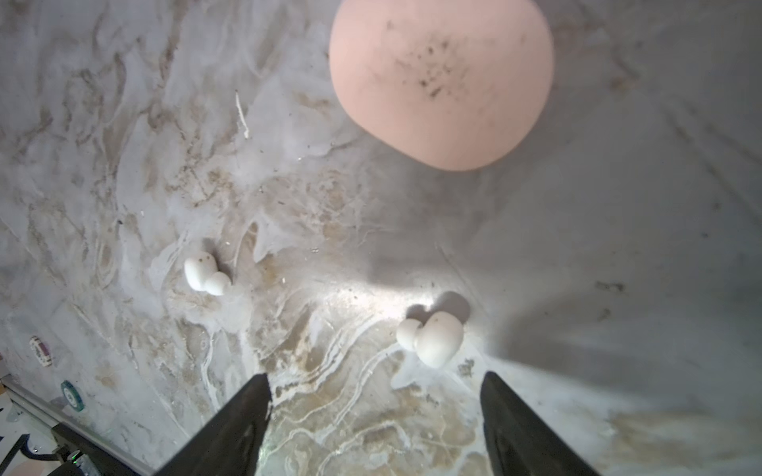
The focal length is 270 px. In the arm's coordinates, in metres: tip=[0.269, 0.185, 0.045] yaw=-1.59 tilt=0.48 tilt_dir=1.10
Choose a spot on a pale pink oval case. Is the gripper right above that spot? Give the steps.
Pale pink oval case: pixel (443, 68)
Where the gripper would land: (401, 337)
Offset right in the picture ≈ 0.019 m
Offset up in the picture ≈ 0.092 m
Picture right, in the arm's axes = (cos(yaw), sin(yaw)) = (cos(-1.59), sin(-1.59)) = (-0.019, -1.000)
Picture up, in the arm's axes = (-sin(yaw), cos(yaw)) = (1.000, -0.019)
Move = offset right × picture right + offset up × picture up = 0.019 × (-0.019, -1.000) + 0.092 × (1.000, -0.019) = (0.092, -0.021) m
Target = tip + move = (0.269, 0.185) + (0.092, -0.021) = (0.361, 0.164) m
Distance to move = √(0.092² + (-0.021)²) = 0.094 m
Lined up (within 0.02 m)? 0.094 ≥ 0.02, so no
